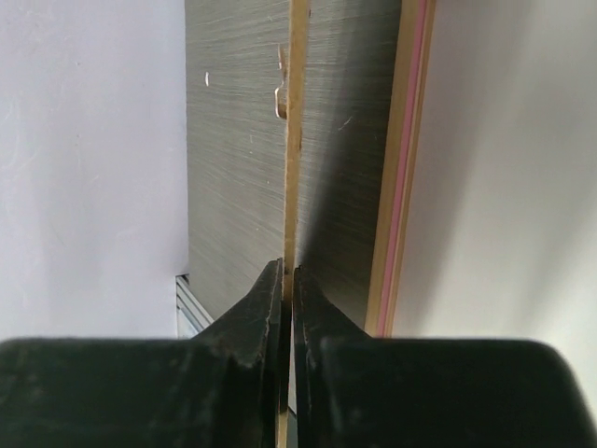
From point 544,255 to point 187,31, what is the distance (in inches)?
24.97

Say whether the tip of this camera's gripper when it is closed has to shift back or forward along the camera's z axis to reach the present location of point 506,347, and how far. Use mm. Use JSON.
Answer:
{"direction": "back", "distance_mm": 116}

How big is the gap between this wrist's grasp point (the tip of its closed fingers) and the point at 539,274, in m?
0.182

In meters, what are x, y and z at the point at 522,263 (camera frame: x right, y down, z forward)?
(0.143, 0.025, 0.256)

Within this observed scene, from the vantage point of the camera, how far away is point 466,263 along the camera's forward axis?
0.950ft

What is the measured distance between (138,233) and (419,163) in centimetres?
64.8

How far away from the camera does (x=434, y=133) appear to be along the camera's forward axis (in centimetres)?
29.8

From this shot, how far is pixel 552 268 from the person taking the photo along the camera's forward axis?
241mm

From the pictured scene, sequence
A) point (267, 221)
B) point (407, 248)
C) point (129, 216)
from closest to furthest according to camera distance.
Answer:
point (407, 248) < point (267, 221) < point (129, 216)

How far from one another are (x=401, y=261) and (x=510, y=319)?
0.095 meters

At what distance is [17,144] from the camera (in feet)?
2.116

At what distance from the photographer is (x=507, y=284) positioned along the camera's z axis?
0.266 meters

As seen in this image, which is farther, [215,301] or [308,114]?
[215,301]

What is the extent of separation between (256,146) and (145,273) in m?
0.468

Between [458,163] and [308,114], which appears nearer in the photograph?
[458,163]

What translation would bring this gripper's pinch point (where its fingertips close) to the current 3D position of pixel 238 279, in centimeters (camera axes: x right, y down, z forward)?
(-8.9, 6.8, 47.2)

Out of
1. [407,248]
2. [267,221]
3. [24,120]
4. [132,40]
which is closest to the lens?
[407,248]

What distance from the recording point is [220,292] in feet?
2.254

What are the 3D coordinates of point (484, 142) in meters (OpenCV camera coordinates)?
(0.123, -0.054, 0.267)

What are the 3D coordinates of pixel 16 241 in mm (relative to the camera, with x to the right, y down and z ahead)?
(-488, 30, 689)

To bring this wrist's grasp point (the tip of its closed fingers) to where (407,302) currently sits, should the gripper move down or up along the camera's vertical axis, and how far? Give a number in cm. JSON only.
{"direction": "down", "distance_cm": 4.9}

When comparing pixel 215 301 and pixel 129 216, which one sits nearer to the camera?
pixel 215 301

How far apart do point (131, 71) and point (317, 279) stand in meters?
0.524

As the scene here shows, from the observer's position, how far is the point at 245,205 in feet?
1.857

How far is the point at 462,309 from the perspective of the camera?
29.7cm

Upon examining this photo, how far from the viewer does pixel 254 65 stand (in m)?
0.501

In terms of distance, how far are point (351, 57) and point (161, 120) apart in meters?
0.505
